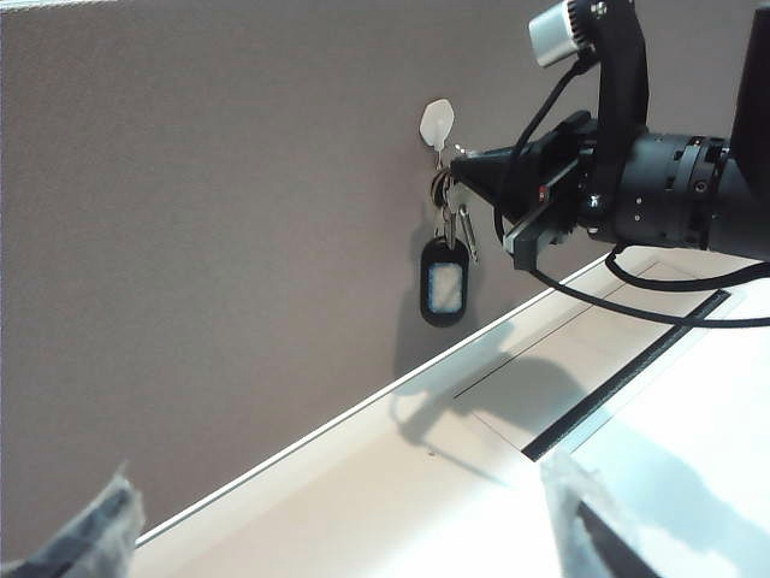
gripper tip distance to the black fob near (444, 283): 35.3 cm
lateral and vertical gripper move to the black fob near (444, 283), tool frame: 4.6 cm right, 13.0 cm down
